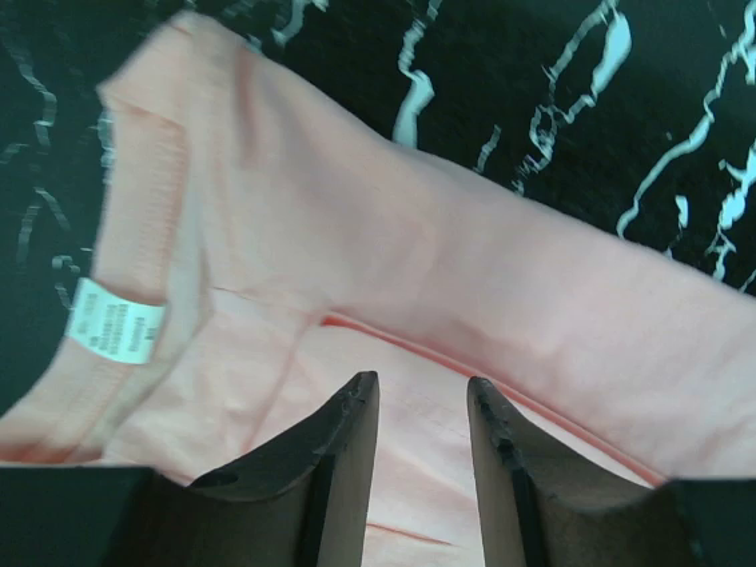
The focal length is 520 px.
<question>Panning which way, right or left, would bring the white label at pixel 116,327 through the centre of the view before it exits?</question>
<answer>Left.</answer>
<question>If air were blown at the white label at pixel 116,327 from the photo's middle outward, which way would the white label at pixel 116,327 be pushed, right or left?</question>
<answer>Left.</answer>
